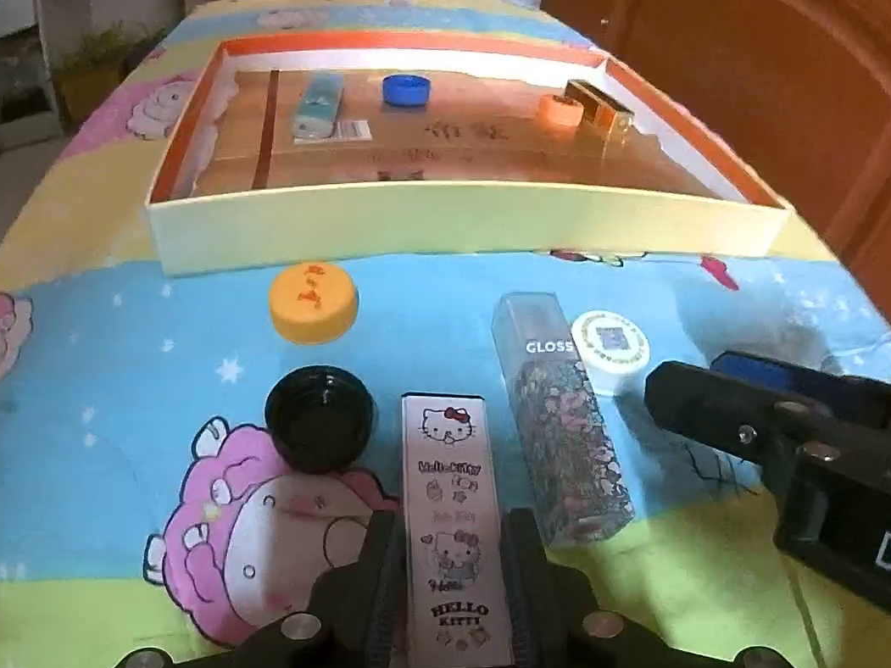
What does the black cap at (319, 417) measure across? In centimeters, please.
~3.0 cm.
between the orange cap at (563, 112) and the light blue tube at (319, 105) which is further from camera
The orange cap.
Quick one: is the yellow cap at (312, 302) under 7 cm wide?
Yes.
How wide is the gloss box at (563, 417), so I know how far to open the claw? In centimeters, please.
~2.5 cm.
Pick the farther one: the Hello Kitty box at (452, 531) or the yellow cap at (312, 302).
The yellow cap.
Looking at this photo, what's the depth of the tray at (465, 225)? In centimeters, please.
~19.4 cm.
